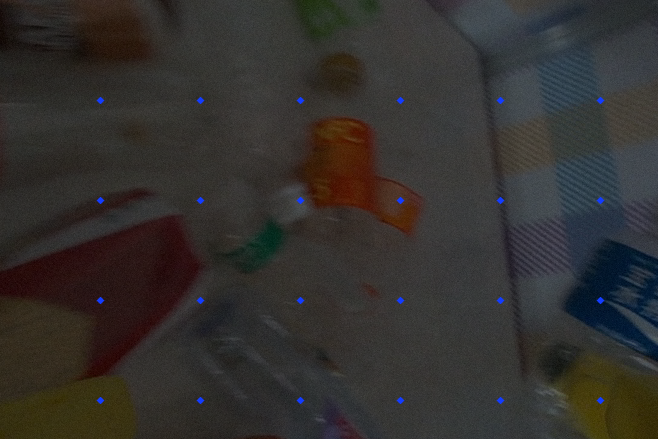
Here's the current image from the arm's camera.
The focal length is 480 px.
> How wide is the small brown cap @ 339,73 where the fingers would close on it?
3.8cm
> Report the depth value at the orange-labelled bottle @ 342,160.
35.3cm
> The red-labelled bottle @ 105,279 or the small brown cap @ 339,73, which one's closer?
the red-labelled bottle
